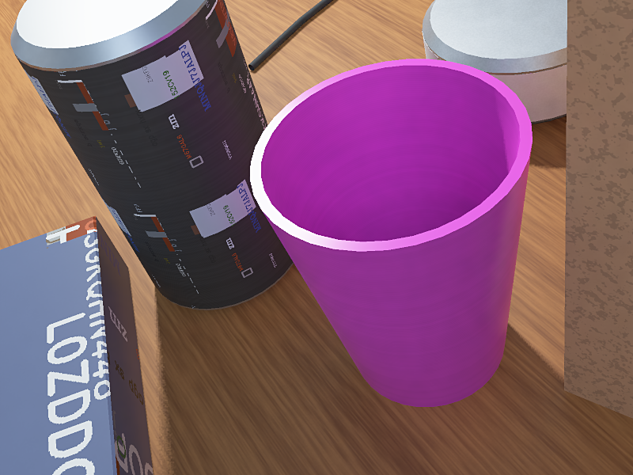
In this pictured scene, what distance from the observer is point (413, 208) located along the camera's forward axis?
0.260 m

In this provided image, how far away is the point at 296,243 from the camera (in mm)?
191

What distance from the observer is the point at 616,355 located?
0.705 ft

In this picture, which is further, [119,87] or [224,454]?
[224,454]

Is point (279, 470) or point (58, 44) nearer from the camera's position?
point (58, 44)

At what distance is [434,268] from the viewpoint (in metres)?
0.187

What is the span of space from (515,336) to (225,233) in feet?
0.348

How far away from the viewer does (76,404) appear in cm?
24.2

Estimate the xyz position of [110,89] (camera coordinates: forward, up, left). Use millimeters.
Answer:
(220, 43, 59)

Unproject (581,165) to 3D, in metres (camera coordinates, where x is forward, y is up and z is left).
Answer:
(0.172, 0.016, -0.060)

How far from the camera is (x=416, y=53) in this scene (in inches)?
15.17

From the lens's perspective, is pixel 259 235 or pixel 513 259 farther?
pixel 259 235

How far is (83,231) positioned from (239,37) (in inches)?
7.17

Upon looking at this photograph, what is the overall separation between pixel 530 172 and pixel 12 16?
38.1cm

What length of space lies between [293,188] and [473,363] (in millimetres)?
77

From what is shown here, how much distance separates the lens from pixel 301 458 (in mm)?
249

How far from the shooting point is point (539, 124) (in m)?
0.330
